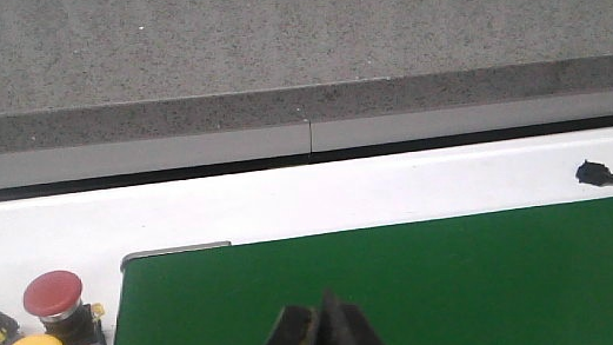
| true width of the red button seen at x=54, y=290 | 1.4in. |
